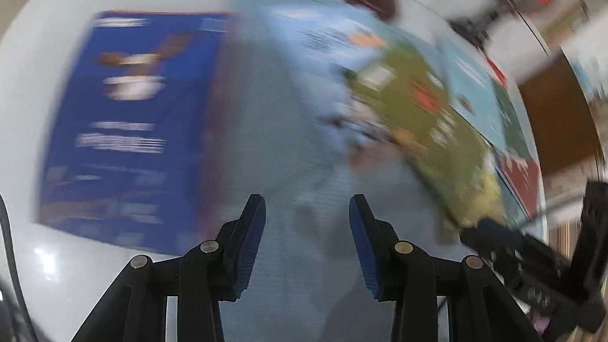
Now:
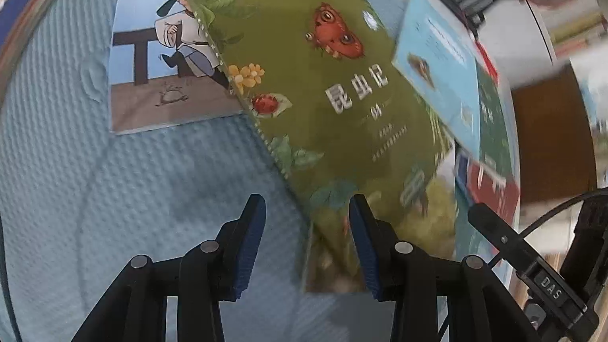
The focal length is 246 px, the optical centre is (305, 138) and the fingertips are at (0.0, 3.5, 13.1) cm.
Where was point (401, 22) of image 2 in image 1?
[444, 71]
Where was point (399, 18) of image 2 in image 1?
[441, 67]
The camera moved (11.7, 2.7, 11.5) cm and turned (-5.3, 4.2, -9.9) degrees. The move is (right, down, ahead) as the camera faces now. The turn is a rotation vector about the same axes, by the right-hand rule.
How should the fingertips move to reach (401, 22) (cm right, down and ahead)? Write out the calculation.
In image 1: (444, 71)
Lens distortion: too large to triangulate
Depth by eye ≈ 24.2 cm
Right of the camera ≈ 10.9 cm
Down from the camera ≈ -13.3 cm
Offset = (right, down, depth) − fingertips = (10.9, -13.3, 24.2) − (0.0, 3.5, 13.1) = (10.9, -16.8, 11.1) cm
Between the fingers? no
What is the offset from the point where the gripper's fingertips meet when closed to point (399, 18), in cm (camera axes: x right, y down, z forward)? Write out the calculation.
In image 1: (441, 67)
Lens distortion: too large to triangulate
Depth by eye ≈ 24.7 cm
Right of the camera ≈ 10.9 cm
Down from the camera ≈ -14.1 cm
Offset = (right, down, depth) − fingertips = (10.9, -14.1, 24.7) − (0.0, 3.5, 13.1) = (10.9, -17.6, 11.6) cm
Between the fingers? no
